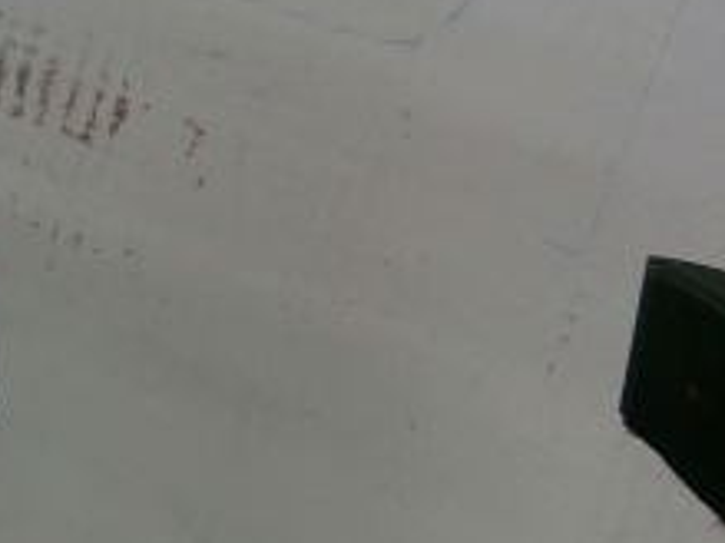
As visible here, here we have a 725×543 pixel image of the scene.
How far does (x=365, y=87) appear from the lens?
12.35 inches

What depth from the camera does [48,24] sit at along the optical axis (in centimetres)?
30.8

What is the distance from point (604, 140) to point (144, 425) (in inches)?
9.26

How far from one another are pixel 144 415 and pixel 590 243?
0.209m

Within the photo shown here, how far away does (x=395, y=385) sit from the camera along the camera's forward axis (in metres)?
0.323

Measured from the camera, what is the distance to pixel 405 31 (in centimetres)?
31.2

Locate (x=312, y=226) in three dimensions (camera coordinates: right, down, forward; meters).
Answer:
(-0.023, -0.020, 0.317)

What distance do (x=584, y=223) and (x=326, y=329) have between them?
11.7cm

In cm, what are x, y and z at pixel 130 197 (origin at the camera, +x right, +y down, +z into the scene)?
(-10.5, -3.4, 31.5)

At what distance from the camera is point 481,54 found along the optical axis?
31.3cm

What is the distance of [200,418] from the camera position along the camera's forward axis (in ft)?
1.059

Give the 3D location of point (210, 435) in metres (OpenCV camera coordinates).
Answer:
(-0.070, 0.075, 0.323)

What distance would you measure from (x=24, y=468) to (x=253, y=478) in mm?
110

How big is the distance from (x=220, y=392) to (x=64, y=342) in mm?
77

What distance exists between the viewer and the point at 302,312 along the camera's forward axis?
32.0cm

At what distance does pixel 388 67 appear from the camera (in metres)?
0.313

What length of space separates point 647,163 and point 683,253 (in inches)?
1.56

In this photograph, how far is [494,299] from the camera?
0.321m
